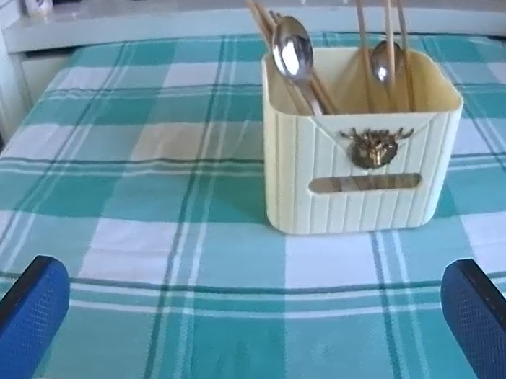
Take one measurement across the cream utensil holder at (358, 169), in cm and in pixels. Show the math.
Actual size ≈ 15.3 cm
Edges: (264, 142), (455, 137)
Apparent size = √((455 − 264)² + (142 − 137)²) = 191 px
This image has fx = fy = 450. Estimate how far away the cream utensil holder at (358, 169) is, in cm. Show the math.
Depth = focal length × actual size ÷ apparent size = 450 × 15.3 ÷ 191 = 36.0 cm
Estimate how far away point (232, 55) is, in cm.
70.7
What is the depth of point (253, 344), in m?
0.299
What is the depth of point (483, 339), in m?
0.083
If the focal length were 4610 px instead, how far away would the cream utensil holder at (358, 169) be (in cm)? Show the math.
Depth = focal length × actual size ÷ apparent size = 4610 × 15.3 ÷ 191 = 369.3 cm
